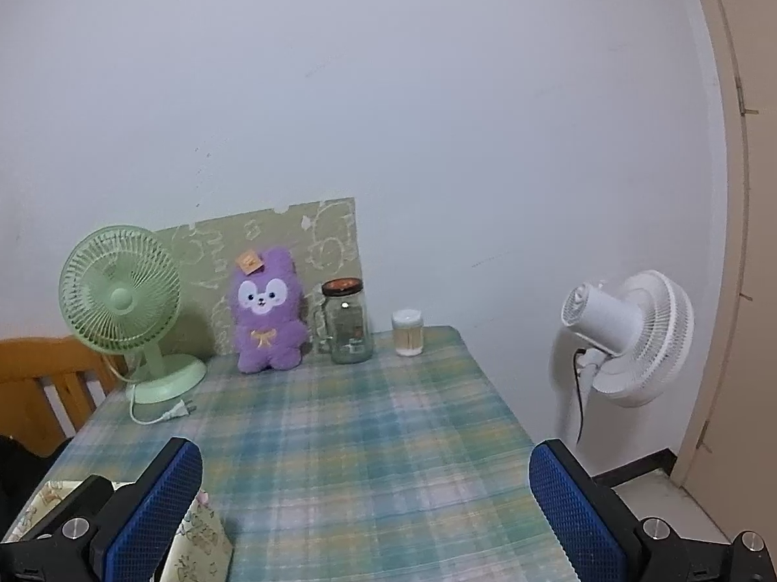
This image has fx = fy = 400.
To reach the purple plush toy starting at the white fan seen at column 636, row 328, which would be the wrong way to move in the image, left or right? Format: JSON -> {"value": "right"}
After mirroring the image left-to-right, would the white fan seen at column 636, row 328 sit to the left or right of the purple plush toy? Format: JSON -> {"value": "left"}
